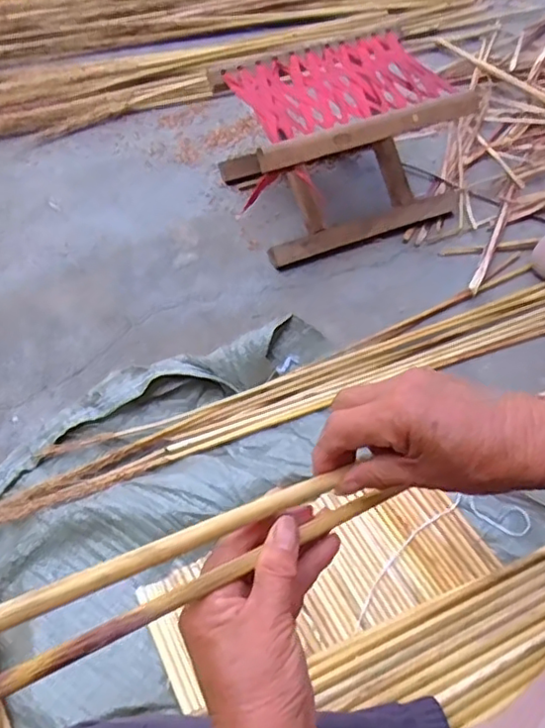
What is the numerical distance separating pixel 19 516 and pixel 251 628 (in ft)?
1.373

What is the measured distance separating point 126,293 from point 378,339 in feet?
1.128

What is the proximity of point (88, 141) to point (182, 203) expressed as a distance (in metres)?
0.241

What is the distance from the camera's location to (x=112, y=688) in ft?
1.739

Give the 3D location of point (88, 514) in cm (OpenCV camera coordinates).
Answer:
(-18.1, 14.8, 60.9)

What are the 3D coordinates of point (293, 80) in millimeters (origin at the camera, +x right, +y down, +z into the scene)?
(28, -374, 833)

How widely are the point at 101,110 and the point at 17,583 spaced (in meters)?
0.827

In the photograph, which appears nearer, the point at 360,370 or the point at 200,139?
the point at 360,370

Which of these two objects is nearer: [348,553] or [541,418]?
[541,418]

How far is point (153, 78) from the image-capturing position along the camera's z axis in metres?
1.128

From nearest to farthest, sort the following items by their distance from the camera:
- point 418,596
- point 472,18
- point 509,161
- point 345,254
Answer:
point 418,596 < point 345,254 < point 509,161 < point 472,18

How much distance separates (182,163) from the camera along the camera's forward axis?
1.029 metres

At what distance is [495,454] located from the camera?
29.5cm

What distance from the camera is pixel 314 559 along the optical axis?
1.152 ft

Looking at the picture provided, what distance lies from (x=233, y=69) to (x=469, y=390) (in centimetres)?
68.6

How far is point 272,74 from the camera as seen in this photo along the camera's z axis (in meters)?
0.841

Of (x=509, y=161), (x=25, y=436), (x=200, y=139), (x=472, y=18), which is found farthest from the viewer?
(x=472, y=18)

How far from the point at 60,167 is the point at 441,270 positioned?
62.8cm

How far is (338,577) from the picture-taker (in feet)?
1.922

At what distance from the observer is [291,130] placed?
761 millimetres

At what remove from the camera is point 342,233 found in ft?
2.835

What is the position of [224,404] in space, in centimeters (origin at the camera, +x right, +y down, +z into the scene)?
(-5.5, 4.6, 70.2)

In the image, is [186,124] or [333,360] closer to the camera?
[333,360]
